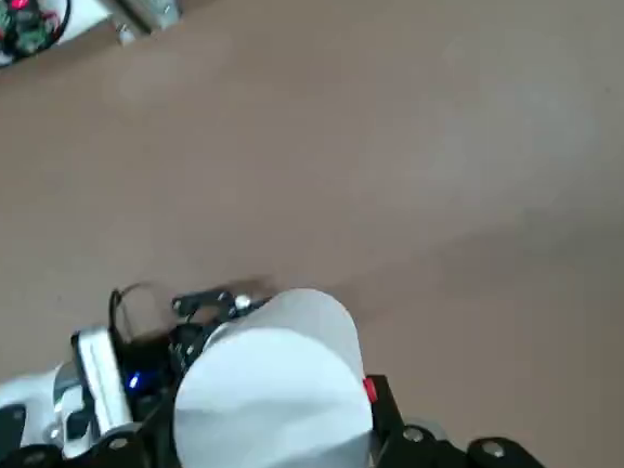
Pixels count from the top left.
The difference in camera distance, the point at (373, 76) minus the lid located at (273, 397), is 37.5cm.
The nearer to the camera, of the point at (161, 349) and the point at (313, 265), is the point at (161, 349).
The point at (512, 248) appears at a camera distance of 47.7cm.
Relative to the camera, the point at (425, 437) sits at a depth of 10.2cm.
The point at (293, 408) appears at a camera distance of 11.6cm.
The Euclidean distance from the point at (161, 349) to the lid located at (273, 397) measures 34.8cm.
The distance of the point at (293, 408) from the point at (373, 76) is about 44.8cm.
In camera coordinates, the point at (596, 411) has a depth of 46.7cm.
